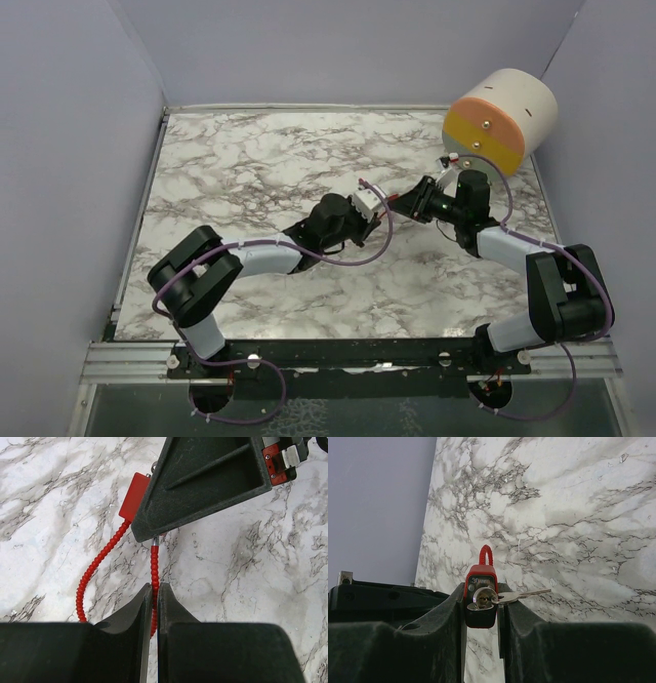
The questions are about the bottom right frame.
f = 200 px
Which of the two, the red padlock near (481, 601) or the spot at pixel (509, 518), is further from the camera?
The spot at pixel (509, 518), by depth.

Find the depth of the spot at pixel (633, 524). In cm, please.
Around 17.7 cm.

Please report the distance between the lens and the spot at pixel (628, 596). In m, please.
About 0.177 m from the camera.

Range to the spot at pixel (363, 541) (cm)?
It's roughly 67.7 cm from the lens.

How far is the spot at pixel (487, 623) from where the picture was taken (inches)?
Looks like 4.6 in.

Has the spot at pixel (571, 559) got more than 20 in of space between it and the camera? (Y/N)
N.

